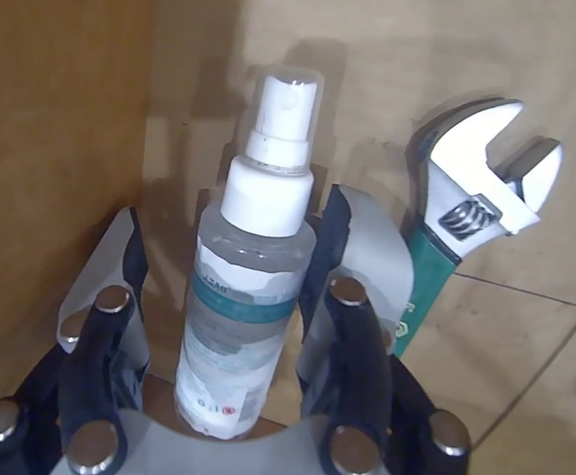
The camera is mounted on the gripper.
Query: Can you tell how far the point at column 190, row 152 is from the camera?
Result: 12.7 centimetres.
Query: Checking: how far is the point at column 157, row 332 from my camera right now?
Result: 17.0 centimetres.
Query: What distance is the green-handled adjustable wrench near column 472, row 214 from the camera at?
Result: 11.8 centimetres.
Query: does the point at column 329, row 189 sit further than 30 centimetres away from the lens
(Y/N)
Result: N.
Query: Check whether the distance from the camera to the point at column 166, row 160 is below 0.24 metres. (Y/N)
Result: Y.
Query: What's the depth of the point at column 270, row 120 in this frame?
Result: 9.2 centimetres.
